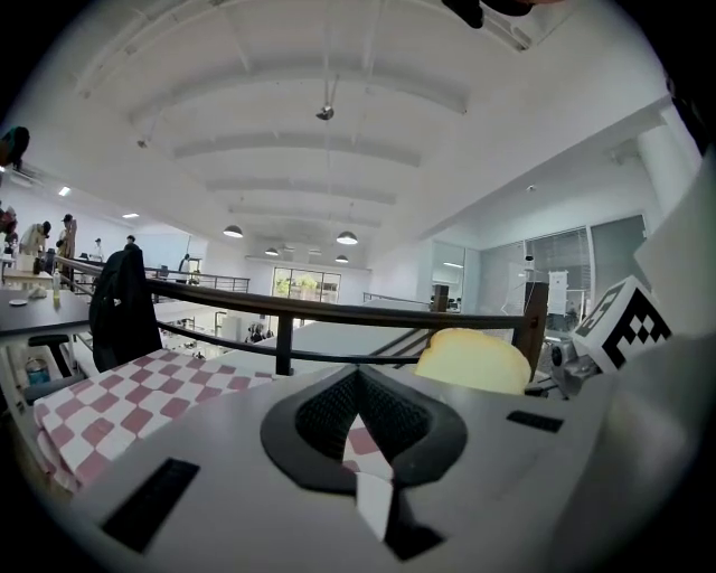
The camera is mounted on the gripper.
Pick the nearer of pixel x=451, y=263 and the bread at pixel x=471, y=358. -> Looks like the bread at pixel x=471, y=358.
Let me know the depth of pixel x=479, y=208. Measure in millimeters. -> Its depth is about 1583 mm.
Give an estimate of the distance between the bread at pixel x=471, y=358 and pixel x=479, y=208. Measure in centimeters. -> I'd say 216.4 cm.
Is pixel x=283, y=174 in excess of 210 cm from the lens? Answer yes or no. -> yes
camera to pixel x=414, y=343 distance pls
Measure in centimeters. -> The camera is 210.1 cm from pixel x=414, y=343.
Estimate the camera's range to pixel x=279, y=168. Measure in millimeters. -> The depth is 3185 mm.
